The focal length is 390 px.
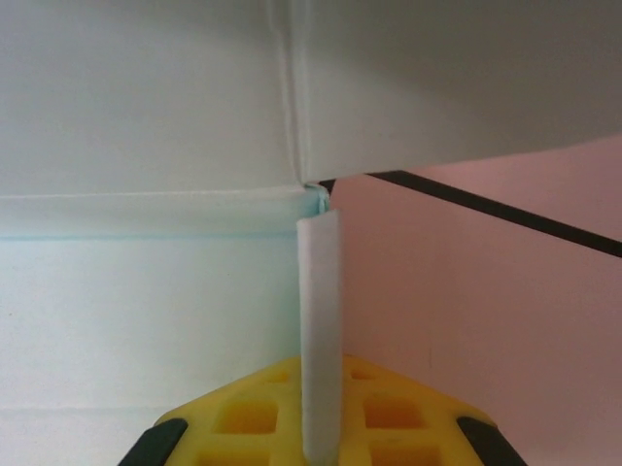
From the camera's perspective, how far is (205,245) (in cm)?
9.7

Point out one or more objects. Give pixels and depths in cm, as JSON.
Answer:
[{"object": "paper box", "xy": [147, 292], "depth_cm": 9.6}]

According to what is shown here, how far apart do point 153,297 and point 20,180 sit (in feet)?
0.14

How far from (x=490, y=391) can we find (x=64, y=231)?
116mm

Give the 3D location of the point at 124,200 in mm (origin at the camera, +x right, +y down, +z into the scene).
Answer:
(-46, -9, 94)

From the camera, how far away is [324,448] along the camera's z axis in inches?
2.32

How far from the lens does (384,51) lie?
0.10 m

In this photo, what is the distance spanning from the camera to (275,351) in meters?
0.10

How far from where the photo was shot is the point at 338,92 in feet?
0.32

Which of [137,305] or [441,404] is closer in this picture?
[441,404]

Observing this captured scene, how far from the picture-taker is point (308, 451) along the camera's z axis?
60mm

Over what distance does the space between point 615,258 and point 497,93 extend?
0.174 feet

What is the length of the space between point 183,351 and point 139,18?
0.282 feet

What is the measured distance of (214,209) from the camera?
0.313 ft

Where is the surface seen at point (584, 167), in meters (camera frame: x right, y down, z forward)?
(0.072, -0.018, 0.100)

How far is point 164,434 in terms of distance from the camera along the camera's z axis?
0.06m

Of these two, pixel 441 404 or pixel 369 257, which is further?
pixel 369 257
